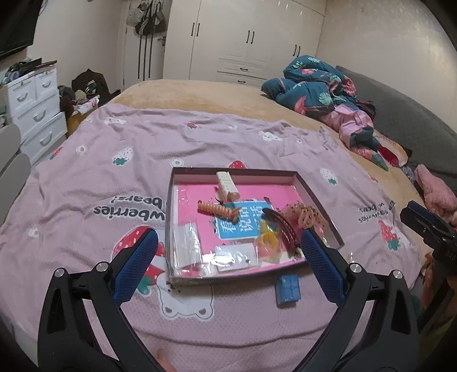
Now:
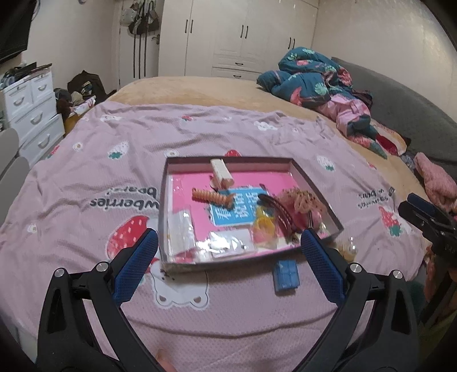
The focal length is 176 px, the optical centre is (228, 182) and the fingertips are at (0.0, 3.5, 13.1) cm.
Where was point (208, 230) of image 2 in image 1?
[213, 243]
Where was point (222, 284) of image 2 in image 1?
[227, 297]
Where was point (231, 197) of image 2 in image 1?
[236, 210]
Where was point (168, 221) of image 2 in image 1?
[174, 233]
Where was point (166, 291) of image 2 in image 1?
[172, 303]
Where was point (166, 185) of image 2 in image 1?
[171, 196]
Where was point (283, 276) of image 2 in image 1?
[285, 290]
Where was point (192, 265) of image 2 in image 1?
[198, 280]
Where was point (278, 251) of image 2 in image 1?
[281, 266]
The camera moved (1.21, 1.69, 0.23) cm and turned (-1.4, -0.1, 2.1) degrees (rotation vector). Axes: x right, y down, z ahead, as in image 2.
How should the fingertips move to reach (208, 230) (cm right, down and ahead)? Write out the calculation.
Match in image 1: (213, 243)
Lens distortion: small
With the camera's turn undone = (213, 243) rotated by (1.4, 0.1, -2.1) degrees = (216, 239)
Disparity in y = 239 − 230 = 9 px, too small to triangulate
Depth by eye ≈ 27.2 cm
Right of the camera ≈ -3.2 cm
Down from the camera ≈ 7.6 cm
Offset = (right, down, depth) − fingertips = (-3.2, 7.6, 27.2) − (0.0, 3.5, 13.1) = (-3.2, 4.1, 14.1) cm
If I closed now, would that point be between the fingertips? no
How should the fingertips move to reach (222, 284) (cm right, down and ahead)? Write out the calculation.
Match in image 1: (227, 297)
Lens distortion: too large to triangulate
Depth by eye ≈ 20.9 cm
Right of the camera ≈ -0.8 cm
Down from the camera ≈ 13.7 cm
Offset = (right, down, depth) − fingertips = (-0.8, 13.7, 20.9) − (0.0, 3.5, 13.1) = (-0.8, 10.2, 7.8) cm
If I closed now, would that point be between the fingertips? no
